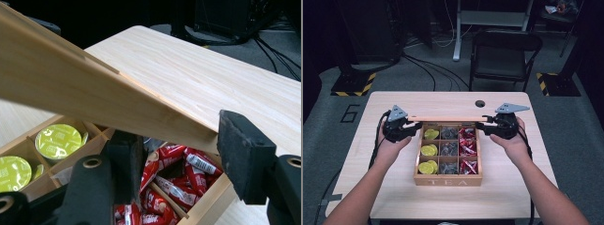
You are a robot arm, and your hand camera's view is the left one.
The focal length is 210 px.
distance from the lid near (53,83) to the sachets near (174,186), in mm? 201
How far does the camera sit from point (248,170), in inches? 2.8
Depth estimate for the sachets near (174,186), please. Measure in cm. 22.2
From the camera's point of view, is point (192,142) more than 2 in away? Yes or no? yes
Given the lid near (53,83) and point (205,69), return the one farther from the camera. point (205,69)
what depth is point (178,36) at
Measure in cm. 164.3
